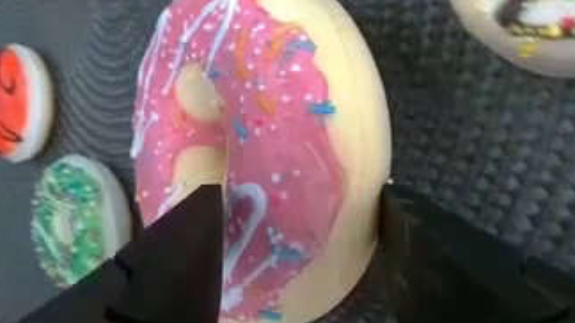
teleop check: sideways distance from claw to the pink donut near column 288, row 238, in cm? 0.5 cm left
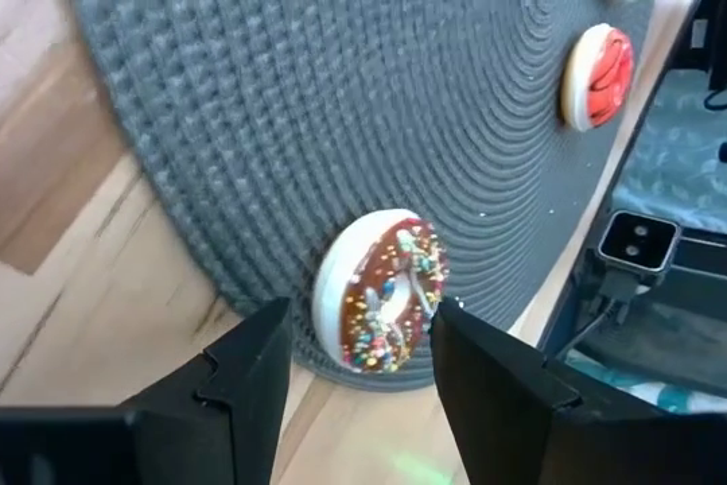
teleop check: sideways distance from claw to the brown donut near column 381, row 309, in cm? 0.4 cm right
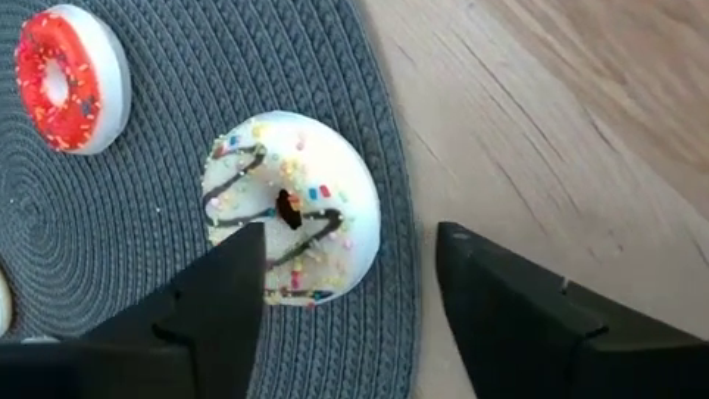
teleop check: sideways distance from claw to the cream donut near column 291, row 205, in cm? 1.5 cm left
